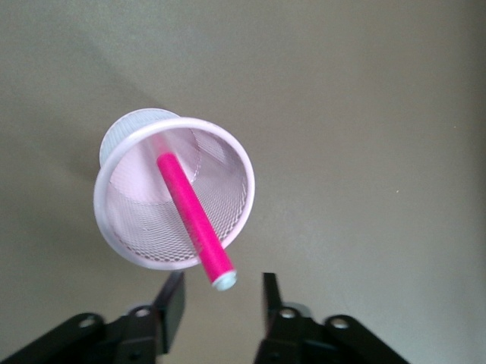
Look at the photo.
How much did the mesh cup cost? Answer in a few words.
Can't tell from the photo.

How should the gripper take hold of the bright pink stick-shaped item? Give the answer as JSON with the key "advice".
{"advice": "Grip it gently across its sides near the end that sticks out of the cup, then pull it out along its length without catching the rim."}

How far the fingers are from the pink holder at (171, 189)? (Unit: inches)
2.7 in

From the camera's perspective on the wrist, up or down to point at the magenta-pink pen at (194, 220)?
up

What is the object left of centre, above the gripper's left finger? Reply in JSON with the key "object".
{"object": "a pale pink mesh cup with a bright pink pen or marker in it"}

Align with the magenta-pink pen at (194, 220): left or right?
left

